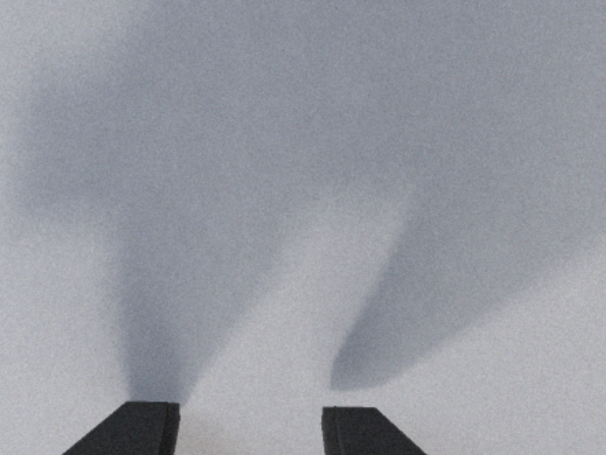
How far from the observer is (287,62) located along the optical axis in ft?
0.39

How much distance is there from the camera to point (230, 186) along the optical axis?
0.382 feet

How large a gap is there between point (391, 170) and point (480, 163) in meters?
0.02

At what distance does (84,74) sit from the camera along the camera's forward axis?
0.11 metres

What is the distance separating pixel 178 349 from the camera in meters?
0.12

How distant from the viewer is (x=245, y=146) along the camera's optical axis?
0.12 m

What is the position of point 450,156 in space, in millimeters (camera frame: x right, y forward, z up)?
(28, 123, 14)

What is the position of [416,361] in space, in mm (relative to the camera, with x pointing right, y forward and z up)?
(22, 124, -26)

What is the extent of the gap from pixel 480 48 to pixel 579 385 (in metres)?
0.07

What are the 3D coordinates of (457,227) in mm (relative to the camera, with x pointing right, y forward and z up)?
(30, 124, 0)

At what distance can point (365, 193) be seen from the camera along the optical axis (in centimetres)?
12.1

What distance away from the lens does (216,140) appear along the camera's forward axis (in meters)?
0.12

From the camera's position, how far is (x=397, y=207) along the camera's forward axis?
122mm

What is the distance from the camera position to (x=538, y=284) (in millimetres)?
128
